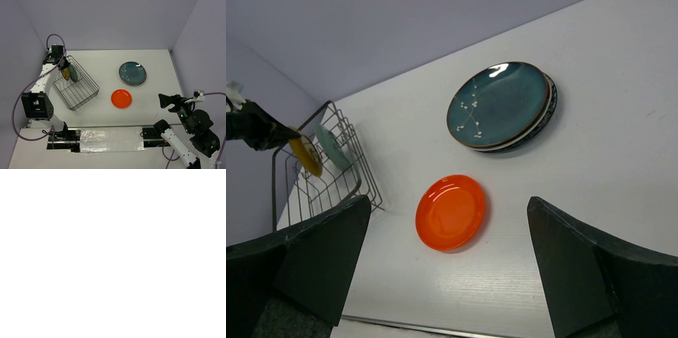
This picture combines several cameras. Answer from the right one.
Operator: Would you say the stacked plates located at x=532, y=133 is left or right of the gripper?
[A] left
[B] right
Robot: [B] right
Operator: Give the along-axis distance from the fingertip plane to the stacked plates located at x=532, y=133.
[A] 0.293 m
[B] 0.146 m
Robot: [A] 0.293 m
